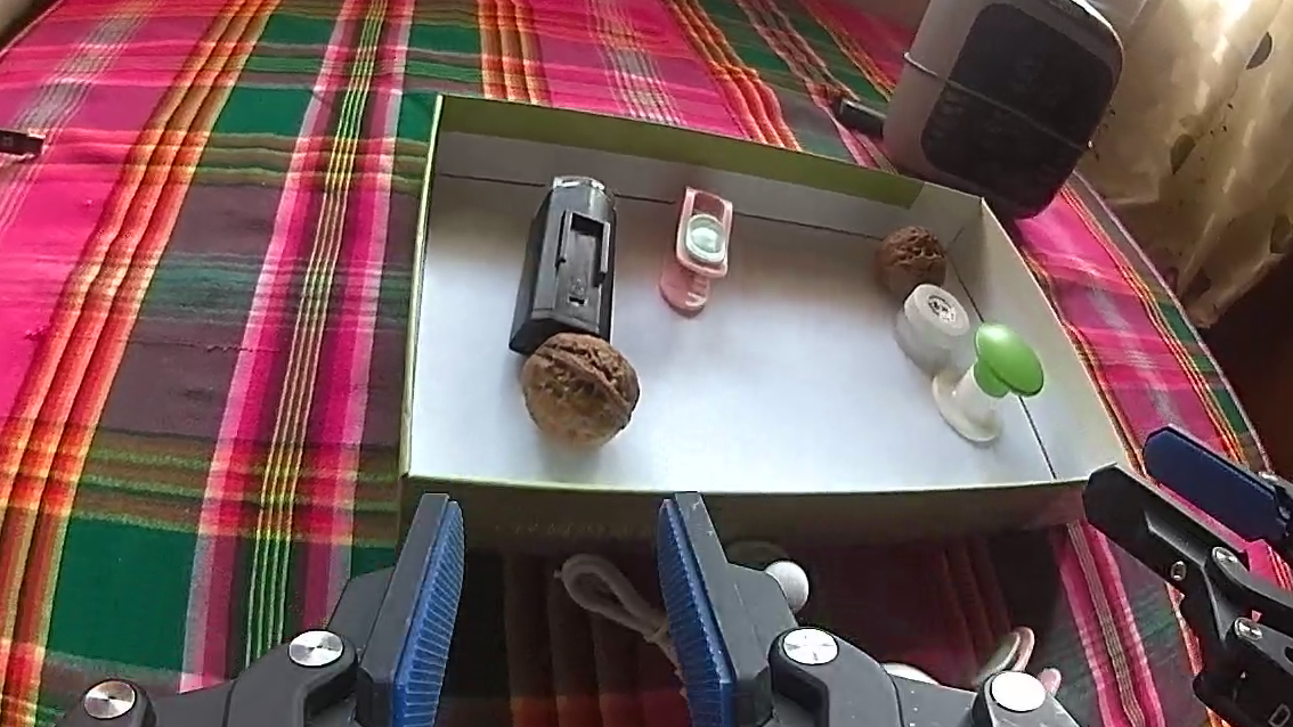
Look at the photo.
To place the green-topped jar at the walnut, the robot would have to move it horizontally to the left in the image.
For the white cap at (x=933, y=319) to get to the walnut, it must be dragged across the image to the left.
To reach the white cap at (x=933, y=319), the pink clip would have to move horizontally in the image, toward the right.
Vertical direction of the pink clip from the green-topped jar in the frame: up
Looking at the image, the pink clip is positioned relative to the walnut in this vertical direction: up.
